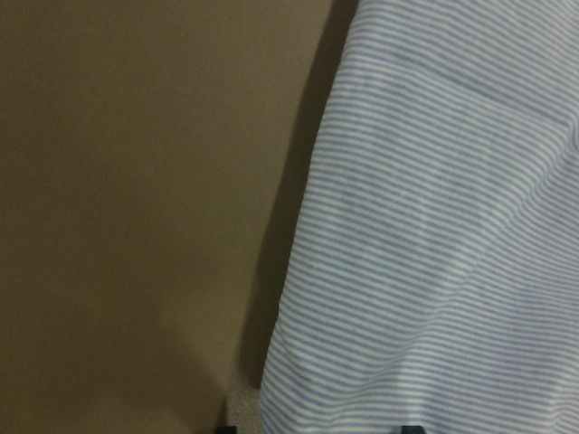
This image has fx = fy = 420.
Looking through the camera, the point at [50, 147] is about 134 mm away.
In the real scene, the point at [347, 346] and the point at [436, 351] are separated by 42 mm, point to point.
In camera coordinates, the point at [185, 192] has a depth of 145 mm.
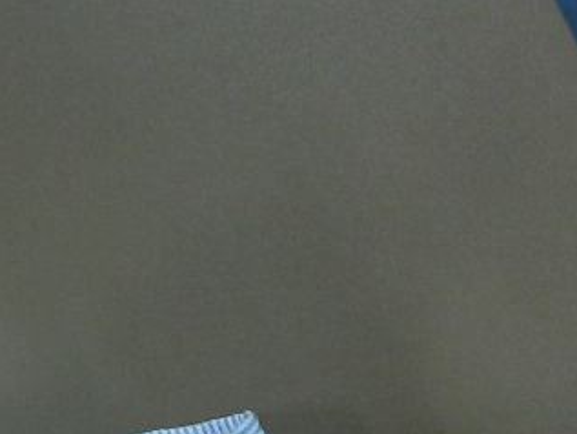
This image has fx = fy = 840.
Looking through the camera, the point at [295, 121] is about 255 mm away.
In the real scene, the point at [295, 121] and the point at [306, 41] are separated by 24 mm, point to point.
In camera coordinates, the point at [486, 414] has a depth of 245 mm.
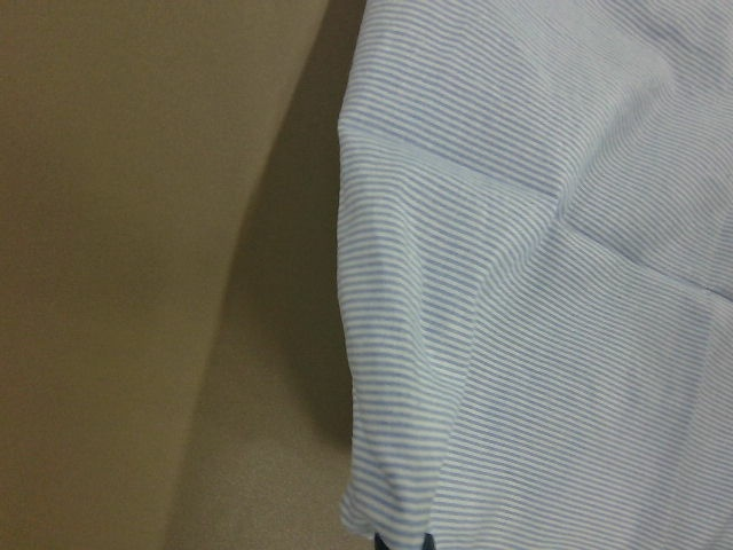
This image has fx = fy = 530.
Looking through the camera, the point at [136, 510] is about 182 mm away.
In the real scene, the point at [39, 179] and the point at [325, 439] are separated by 134 mm, point to point.
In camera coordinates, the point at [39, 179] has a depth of 171 mm.
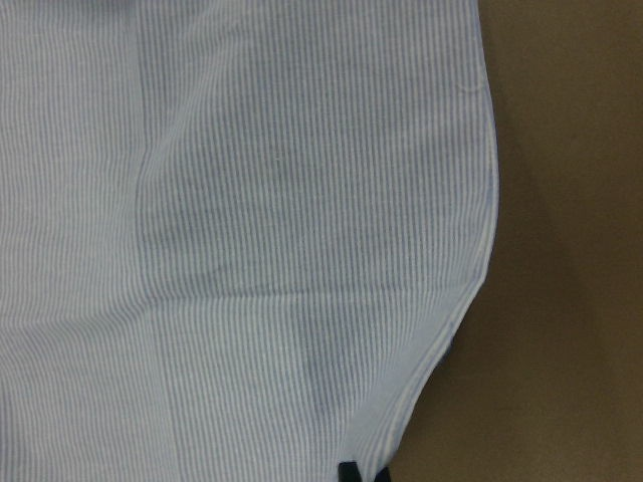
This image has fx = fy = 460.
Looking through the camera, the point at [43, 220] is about 211 mm away.
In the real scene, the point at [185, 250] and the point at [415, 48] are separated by 126 mm, point to point.
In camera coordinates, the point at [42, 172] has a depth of 211 mm.
